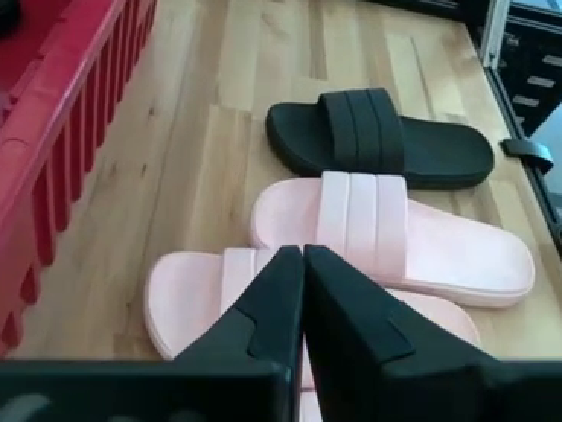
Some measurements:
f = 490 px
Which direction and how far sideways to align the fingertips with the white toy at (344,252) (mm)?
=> No white toy visible.
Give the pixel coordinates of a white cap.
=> No white cap in this image.
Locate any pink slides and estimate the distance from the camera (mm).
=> (381,232), 389 mm
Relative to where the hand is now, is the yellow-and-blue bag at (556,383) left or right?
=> Not in this picture.
